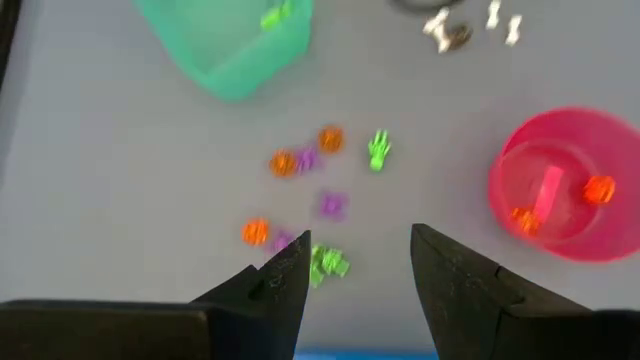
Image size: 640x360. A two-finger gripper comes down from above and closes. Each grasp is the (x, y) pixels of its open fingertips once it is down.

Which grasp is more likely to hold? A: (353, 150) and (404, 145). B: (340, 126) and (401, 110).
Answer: A

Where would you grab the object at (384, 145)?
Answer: [[356, 153], [401, 152]]

